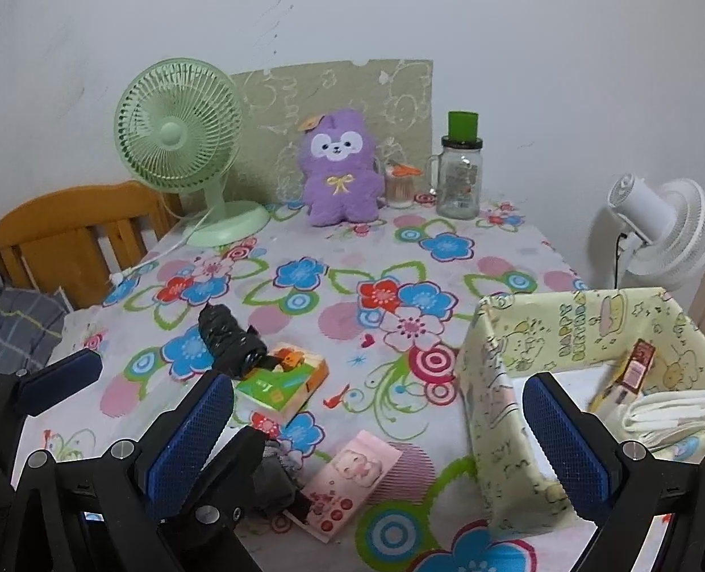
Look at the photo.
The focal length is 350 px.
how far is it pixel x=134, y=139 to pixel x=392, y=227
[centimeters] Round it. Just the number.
44
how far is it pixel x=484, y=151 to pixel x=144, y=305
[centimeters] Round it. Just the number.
68
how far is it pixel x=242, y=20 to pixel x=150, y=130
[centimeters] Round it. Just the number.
31
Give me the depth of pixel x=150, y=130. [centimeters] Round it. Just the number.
41
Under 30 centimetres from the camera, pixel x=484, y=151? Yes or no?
no
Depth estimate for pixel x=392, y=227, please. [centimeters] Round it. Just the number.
57
